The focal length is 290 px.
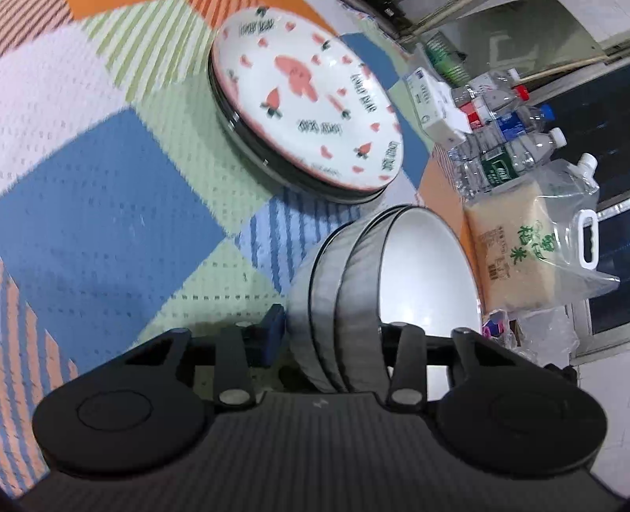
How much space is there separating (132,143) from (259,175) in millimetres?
97

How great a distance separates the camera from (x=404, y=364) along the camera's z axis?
0.076m

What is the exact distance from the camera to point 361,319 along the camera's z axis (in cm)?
11.7

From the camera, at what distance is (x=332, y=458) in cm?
4.3

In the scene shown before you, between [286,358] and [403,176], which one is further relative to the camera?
[403,176]

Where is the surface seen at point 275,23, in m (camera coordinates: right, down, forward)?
(-0.041, -0.206, 0.217)

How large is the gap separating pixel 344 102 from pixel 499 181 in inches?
12.69

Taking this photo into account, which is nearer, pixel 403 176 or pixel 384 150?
pixel 384 150

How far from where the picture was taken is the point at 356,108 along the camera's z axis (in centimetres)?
28.1

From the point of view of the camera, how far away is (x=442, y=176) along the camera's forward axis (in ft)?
1.472

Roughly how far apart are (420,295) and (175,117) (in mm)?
219

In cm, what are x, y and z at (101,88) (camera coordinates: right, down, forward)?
(-15.0, -10.8, 14.0)

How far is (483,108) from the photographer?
1.475 feet

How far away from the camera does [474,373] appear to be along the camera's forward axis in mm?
64

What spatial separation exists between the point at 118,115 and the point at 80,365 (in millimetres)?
153

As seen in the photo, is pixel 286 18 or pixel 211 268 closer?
pixel 211 268

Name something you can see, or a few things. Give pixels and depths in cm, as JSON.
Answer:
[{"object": "white tissue pack", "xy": [433, 106], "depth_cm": 42.9}, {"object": "patchwork cloth", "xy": [99, 204], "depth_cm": 13.1}]

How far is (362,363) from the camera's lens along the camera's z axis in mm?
116
